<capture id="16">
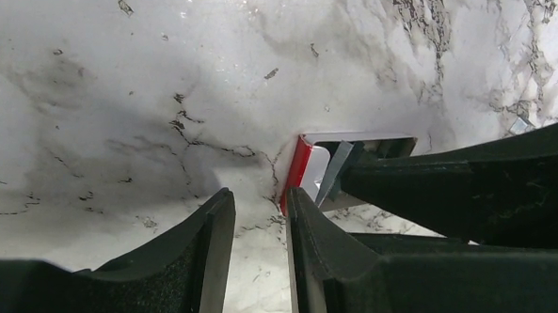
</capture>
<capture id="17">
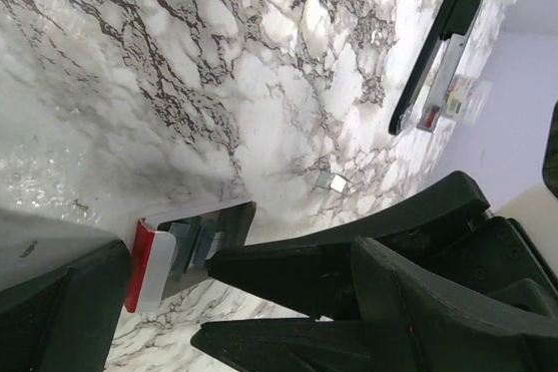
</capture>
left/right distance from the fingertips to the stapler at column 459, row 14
Right: 199mm.
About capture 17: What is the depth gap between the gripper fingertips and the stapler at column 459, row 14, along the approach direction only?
283mm.
